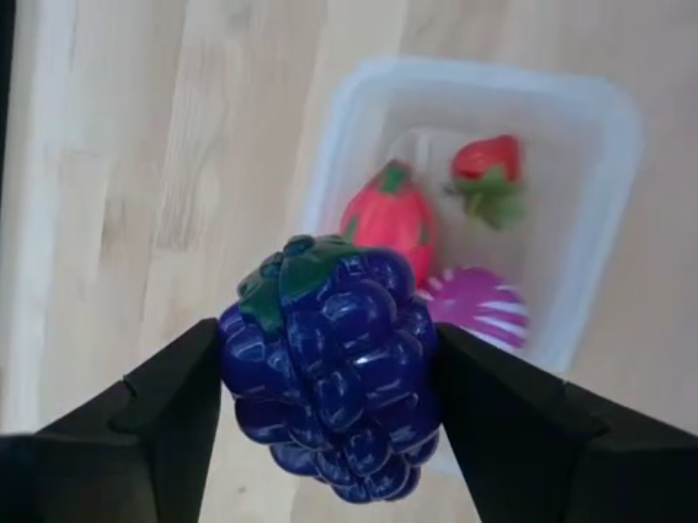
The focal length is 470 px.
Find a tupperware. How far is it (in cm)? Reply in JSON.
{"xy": [579, 131], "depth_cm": 21.8}
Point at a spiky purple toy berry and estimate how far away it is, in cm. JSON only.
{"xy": [332, 371], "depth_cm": 9.0}
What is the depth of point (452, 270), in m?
0.218
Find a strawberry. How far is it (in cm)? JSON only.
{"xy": [487, 172], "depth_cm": 20.5}
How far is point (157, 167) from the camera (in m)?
0.318
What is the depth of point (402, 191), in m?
0.216
